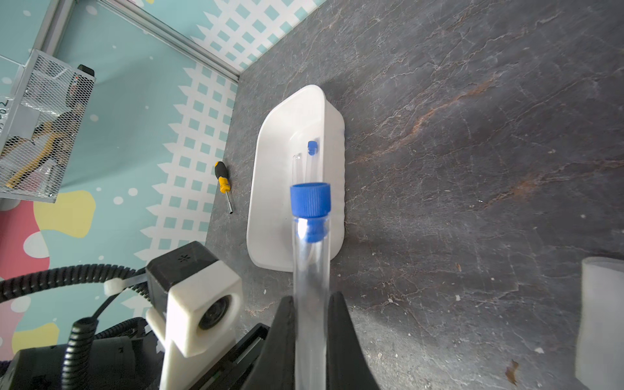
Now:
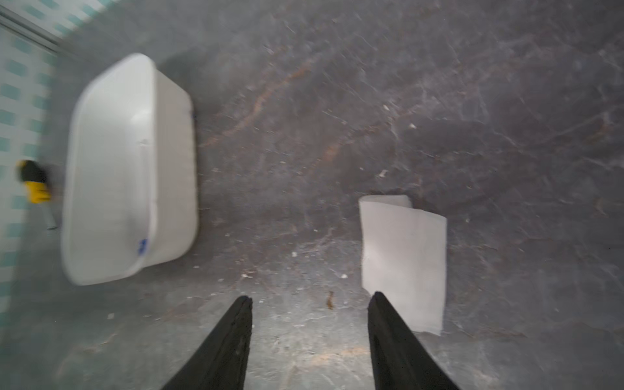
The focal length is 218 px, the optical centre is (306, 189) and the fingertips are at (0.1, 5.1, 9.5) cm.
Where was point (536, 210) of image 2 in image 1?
out of view
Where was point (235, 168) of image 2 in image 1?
[386, 189]
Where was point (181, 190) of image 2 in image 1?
[336, 206]
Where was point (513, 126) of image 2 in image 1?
out of view
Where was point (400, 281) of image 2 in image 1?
out of view
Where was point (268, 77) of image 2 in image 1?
[432, 96]
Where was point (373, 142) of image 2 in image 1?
[609, 182]
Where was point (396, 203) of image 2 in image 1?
out of view
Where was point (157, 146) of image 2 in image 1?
[323, 169]
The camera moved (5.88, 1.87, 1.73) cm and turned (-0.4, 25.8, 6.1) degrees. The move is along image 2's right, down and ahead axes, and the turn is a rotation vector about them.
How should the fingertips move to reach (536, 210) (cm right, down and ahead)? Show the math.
In image 1: out of view, so can't triangulate
Estimated depth ≈ 15.9 cm
Right of the camera = (x - centre x) · depth / focal length = (536 - 306) · 15.9 / 218 = 16.8 cm
Down from the camera = (y - centre y) · depth / focal length = (210 - 189) · 15.9 / 218 = 1.5 cm
Offset = (right, down, depth) - fingertips = (16.8, 1.5, 15.9) - (0.1, 5.1, 9.5) = (16.7, -3.6, 6.4) cm
Between the fingers? no
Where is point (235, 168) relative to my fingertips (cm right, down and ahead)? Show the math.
In image 1: (386, 189)
Lens distortion: small
Without the rotation = (386, 189) rotated by (0.4, -25.8, -6.1) degrees = (284, 185)
Parallax in x = 284 - 235 = 49 px
Pixels from centre = 284 - 306 = -22 px
Depth = (focal length · move right - pixels from centre · move ahead) / parallax = (218 · 5.88 - (-22) · 1.73) / 49 = (1281.84 - (-38.06)) / 49 = 1319.9 / 49 = 26.9 cm
Right of the camera ≈ -8.8 cm
Down from the camera ≈ -2.4 cm
Offset = (right, down, depth) - fingertips = (-8.8, -2.4, 26.9) - (0.1, 5.1, 9.5) = (-8.9, -7.5, 17.4) cm
Between the fingers? no
